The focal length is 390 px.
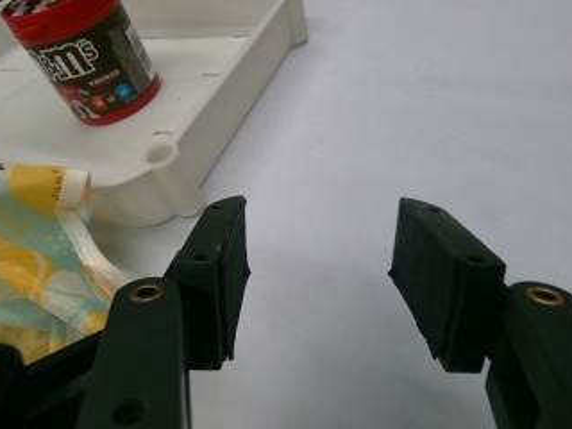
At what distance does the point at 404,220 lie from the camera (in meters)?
0.097

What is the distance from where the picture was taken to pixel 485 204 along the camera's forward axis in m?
0.167

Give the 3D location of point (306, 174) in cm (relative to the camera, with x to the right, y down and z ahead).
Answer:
(1.1, -2.1, 19.8)

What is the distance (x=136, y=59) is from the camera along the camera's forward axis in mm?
249

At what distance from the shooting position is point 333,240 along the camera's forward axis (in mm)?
170

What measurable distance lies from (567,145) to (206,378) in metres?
0.187

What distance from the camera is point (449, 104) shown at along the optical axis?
210mm

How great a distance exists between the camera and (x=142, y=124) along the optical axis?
0.831 feet

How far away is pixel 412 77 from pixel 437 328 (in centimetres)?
18.9

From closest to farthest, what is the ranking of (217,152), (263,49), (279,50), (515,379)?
(515,379), (217,152), (263,49), (279,50)

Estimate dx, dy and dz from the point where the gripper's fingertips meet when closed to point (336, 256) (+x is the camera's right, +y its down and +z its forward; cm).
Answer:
(1.2, 1.1, 5.2)

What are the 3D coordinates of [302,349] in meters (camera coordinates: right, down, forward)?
(0.006, 0.050, 0.143)

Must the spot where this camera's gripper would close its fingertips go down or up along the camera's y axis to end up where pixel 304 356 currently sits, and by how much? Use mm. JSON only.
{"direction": "down", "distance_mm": 45}

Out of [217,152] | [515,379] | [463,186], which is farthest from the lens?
[217,152]

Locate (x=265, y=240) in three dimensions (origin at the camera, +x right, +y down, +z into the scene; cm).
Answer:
(-0.9, 1.2, 17.7)

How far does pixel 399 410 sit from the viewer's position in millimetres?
125

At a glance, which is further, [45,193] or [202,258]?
[45,193]

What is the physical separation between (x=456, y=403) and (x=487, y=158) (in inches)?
4.44

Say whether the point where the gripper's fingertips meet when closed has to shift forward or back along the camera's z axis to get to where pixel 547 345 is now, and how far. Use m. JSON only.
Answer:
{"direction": "back", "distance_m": 0.055}

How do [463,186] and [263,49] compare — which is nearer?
[463,186]

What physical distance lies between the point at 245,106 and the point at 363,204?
0.324 ft

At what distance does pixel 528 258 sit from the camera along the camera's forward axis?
5.82 inches

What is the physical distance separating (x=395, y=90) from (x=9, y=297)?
21.4cm

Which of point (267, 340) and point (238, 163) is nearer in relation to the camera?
point (267, 340)

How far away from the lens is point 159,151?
0.174m

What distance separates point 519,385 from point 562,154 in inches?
5.90

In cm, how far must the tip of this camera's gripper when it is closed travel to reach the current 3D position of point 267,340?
5.7
